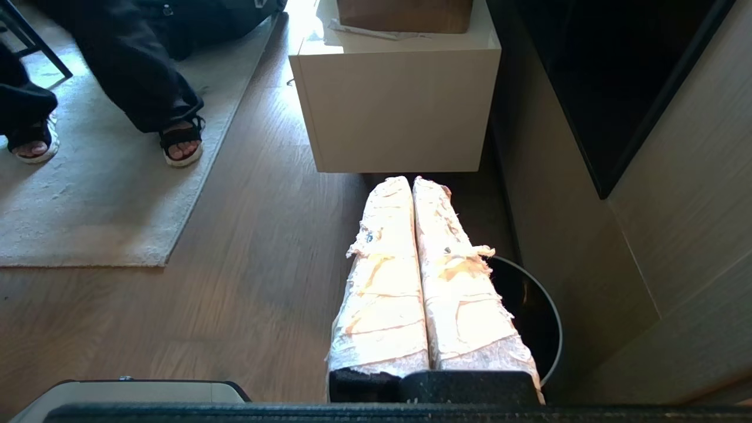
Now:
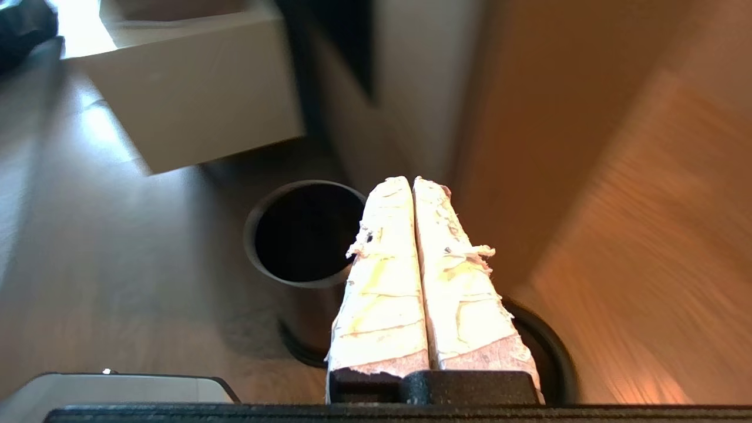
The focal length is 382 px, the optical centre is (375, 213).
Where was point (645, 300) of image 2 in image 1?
hidden
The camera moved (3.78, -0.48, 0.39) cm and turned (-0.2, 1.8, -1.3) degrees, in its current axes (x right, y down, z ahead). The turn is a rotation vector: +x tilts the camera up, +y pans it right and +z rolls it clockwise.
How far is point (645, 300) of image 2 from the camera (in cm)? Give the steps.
In image 1: hidden, so can't triangulate
Depth by eye ~ 84.2 cm
